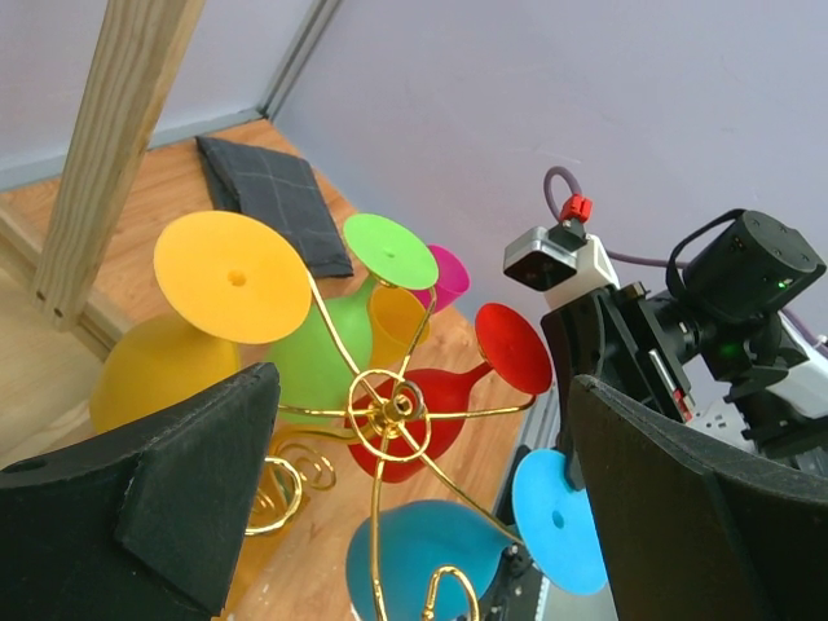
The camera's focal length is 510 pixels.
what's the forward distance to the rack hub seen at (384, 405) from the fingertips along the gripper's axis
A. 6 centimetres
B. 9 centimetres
A
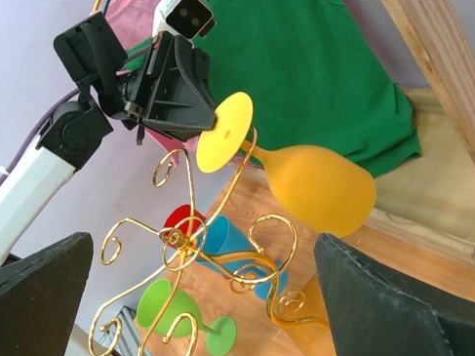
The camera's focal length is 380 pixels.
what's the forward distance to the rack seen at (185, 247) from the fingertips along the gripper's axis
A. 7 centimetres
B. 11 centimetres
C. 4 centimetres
B
